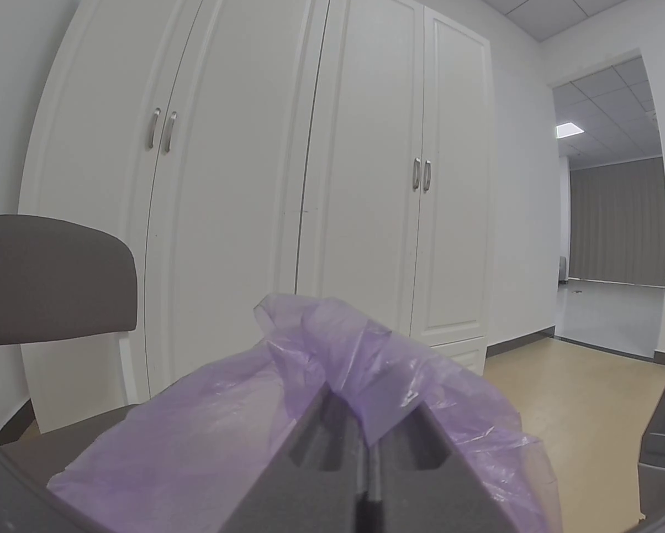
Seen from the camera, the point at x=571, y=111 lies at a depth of 303 cm.
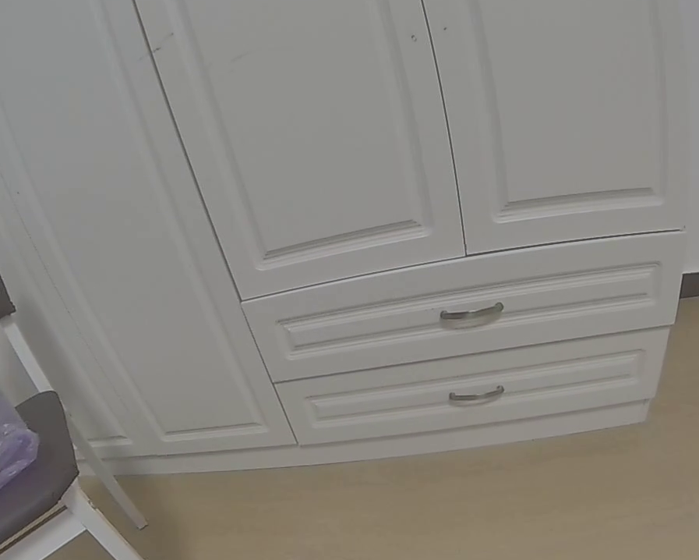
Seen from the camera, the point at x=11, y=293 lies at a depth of 75 cm.
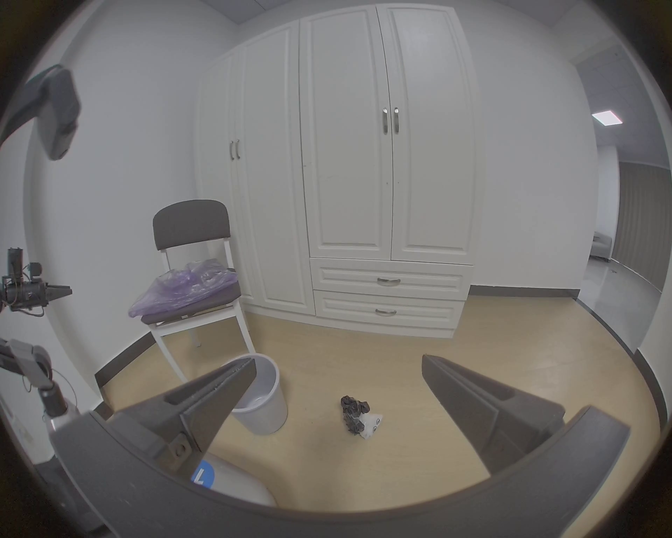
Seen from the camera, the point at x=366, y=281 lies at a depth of 88 cm.
